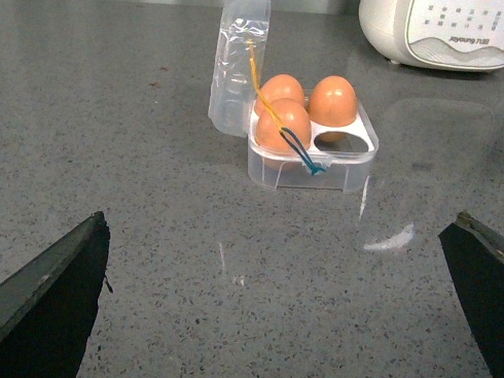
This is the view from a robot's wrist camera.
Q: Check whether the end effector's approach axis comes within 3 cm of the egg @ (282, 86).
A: no
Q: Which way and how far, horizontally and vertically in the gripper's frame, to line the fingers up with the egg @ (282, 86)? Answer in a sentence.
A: To center the egg @ (282, 86) on the tool axis, the gripper moves 0.027 m right and 0.061 m down.
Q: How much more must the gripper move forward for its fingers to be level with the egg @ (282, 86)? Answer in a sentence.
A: The approach depth from the fingertips to the egg @ (282, 86) is about 0.240 m.
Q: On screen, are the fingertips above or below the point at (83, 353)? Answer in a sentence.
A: In the 2D image, the fingertips are above the point at (83, 353).
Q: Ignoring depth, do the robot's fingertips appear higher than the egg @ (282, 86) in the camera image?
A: No.
